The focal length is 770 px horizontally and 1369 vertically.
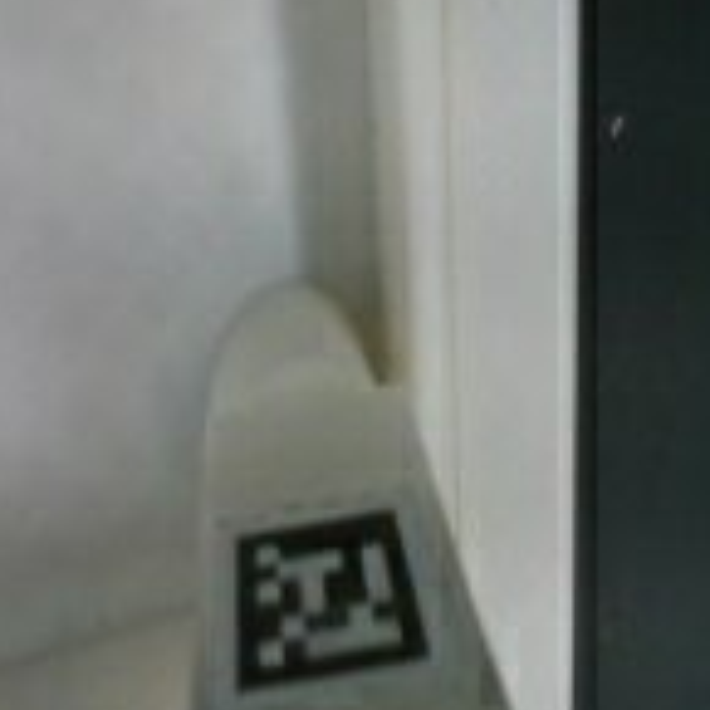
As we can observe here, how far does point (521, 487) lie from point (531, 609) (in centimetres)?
1.4

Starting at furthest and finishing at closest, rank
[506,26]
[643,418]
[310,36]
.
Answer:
[643,418] > [310,36] > [506,26]

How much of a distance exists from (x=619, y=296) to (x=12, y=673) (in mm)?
129

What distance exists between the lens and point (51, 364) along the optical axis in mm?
139

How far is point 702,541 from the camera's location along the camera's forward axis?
0.179 m

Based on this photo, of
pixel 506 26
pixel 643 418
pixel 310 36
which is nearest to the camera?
pixel 506 26

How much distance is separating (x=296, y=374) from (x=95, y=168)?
0.042 m

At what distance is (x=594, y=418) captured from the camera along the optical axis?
16.7cm

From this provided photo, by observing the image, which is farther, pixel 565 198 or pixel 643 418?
pixel 643 418

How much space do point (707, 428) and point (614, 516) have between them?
0.022m

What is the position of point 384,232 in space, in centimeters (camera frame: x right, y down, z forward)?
(0.5, -1.2, 14.0)

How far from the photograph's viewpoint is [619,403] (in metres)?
0.168

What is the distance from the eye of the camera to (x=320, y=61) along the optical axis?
13.9 cm

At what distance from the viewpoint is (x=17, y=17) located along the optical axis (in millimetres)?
128

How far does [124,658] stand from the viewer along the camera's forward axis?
5.74 inches

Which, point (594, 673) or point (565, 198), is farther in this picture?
point (594, 673)

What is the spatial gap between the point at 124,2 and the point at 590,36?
0.281 ft

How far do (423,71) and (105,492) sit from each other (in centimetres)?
7.5

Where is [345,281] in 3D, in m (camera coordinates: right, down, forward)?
(-0.002, -0.008, 0.147)

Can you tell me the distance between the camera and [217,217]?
14.0 cm

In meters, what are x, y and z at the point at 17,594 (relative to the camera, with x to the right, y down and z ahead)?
(-0.066, 0.026, 0.145)

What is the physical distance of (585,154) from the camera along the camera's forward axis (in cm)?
15.6

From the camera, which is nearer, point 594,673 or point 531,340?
point 531,340
